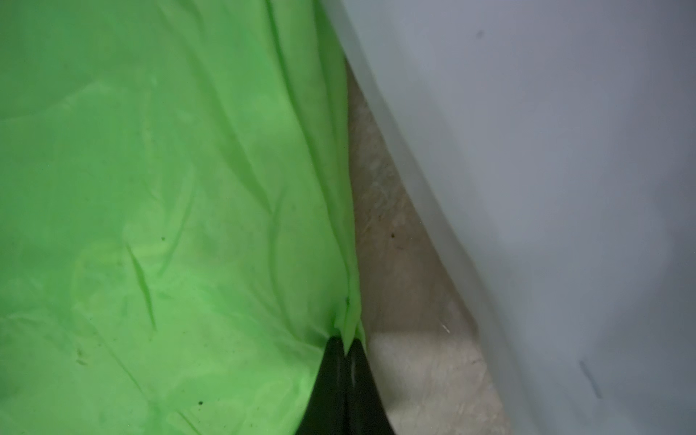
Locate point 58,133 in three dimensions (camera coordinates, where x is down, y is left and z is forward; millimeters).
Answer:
(-27, 102, 87)

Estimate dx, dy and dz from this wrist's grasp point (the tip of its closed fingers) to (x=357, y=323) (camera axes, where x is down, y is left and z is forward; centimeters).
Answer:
(-1.0, -0.5, 0.3)

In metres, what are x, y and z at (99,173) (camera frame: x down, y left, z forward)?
(-0.014, 0.090, 0.089)

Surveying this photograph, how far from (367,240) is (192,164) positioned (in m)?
0.068

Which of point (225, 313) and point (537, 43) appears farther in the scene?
point (225, 313)

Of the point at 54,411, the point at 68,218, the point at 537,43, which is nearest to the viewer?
the point at 537,43

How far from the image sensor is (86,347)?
0.111 meters

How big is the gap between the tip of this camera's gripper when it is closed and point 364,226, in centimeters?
4.8

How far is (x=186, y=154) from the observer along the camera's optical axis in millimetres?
83

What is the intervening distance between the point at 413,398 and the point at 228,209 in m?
0.109

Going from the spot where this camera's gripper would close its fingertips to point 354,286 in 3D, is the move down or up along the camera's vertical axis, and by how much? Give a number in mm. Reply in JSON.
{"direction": "up", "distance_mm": 24}

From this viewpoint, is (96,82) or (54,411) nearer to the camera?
(96,82)

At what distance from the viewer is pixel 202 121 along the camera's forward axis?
0.080 m

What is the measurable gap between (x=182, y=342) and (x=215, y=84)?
97mm

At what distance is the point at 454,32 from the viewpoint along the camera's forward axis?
7.2 cm

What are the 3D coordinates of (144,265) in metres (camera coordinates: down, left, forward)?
(0.018, 0.079, 0.096)

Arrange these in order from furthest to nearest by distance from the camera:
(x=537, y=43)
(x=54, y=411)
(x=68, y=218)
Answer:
(x=54, y=411), (x=68, y=218), (x=537, y=43)

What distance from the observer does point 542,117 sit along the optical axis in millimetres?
74

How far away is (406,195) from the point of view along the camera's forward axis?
0.298ft

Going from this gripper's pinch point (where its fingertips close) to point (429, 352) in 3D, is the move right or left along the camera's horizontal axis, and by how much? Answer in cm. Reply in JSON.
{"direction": "right", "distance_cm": 3.6}

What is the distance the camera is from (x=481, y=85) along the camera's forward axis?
0.074 metres

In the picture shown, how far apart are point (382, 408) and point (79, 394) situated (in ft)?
0.497

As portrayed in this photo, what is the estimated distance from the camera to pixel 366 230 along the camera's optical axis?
0.318ft

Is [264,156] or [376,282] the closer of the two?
[264,156]

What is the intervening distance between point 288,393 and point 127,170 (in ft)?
0.343

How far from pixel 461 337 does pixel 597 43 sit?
9.8cm

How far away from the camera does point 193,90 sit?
7.7cm
